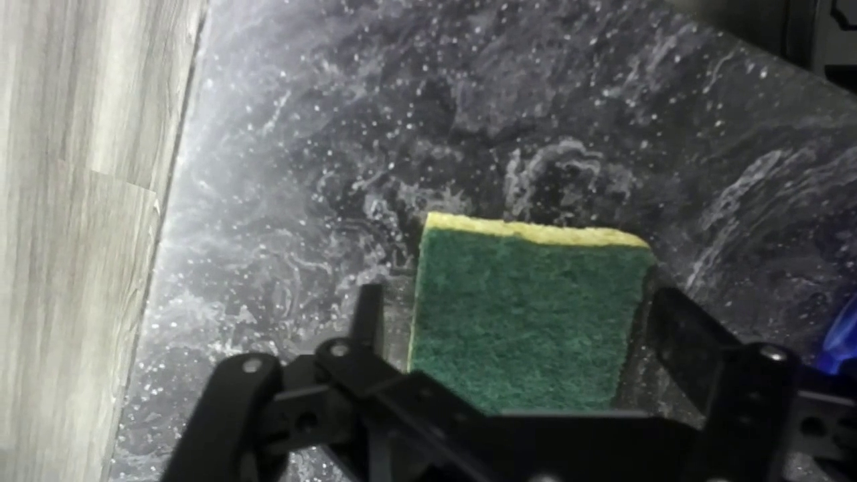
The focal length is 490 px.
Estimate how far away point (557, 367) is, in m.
0.174
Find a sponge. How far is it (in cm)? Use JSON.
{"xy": [528, 315], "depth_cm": 16.5}
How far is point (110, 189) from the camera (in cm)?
114.0
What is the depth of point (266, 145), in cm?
15.2
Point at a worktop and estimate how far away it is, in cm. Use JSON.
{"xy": [300, 133], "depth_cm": 15.0}
